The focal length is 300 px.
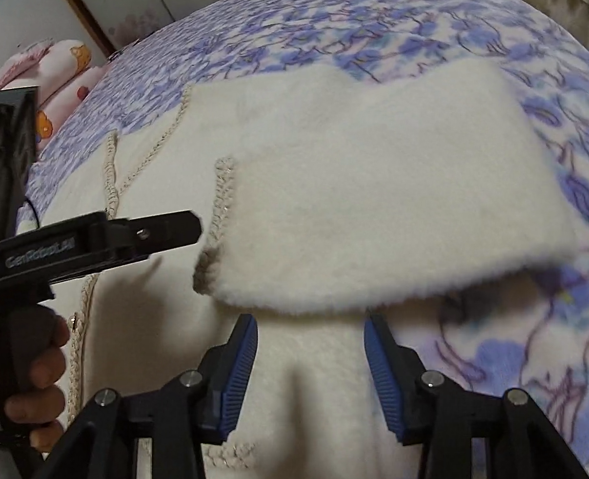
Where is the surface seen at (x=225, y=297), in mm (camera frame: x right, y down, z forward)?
(-40, 33, 167)

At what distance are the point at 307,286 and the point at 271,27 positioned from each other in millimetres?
542

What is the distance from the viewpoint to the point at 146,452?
0.488ft

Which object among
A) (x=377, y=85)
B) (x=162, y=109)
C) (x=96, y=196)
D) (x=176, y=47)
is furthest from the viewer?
(x=176, y=47)

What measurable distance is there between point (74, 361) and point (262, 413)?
204 mm

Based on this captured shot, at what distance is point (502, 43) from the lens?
24.4 centimetres

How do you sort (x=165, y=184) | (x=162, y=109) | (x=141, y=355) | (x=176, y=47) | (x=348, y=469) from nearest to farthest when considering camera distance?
(x=348, y=469) → (x=141, y=355) → (x=165, y=184) → (x=162, y=109) → (x=176, y=47)

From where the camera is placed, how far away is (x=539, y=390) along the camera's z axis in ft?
0.345

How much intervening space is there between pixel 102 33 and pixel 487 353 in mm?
2878

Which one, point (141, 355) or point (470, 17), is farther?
point (470, 17)

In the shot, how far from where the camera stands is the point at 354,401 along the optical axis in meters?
0.137

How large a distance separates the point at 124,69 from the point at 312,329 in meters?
1.297

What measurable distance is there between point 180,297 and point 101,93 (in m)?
1.095

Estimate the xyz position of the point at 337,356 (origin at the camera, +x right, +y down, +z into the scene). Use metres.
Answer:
(0.023, 0.064, 0.154)

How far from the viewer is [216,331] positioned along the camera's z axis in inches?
7.32

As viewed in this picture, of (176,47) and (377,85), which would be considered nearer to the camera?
(377,85)

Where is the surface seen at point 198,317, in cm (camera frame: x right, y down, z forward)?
(-6.7, 5.4, 19.6)

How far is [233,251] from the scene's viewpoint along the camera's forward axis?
173 millimetres

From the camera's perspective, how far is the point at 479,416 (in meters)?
0.059

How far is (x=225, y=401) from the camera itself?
0.073m

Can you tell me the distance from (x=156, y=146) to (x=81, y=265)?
0.312 metres

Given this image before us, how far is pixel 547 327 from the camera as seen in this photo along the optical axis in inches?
4.68

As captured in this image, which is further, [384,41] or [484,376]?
[384,41]
